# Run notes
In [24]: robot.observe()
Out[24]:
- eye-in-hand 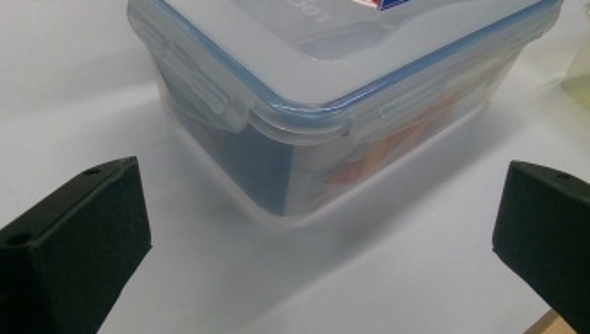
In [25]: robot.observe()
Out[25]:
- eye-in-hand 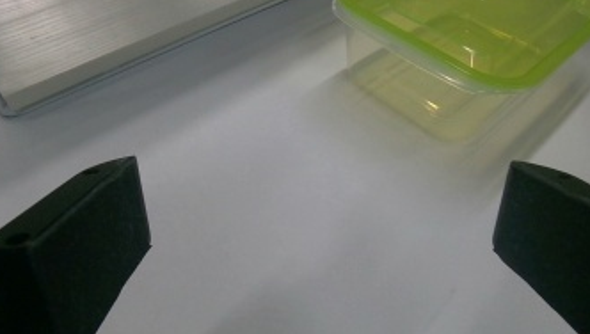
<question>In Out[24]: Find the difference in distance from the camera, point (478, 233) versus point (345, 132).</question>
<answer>5.3 cm</answer>
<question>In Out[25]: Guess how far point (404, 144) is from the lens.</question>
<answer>20.7 cm</answer>
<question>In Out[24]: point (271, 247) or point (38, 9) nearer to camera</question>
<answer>Point (271, 247)</answer>
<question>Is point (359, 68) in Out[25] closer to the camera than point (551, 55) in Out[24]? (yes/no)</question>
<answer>Yes</answer>
